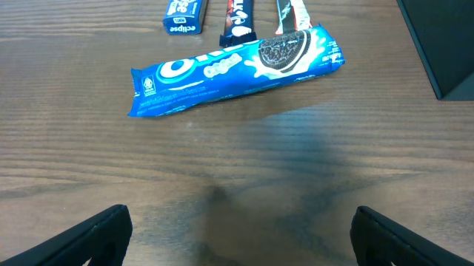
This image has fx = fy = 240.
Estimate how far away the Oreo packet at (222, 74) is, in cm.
19.6
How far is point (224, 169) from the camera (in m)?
0.19
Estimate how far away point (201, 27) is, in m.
0.27
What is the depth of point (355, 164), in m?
0.19
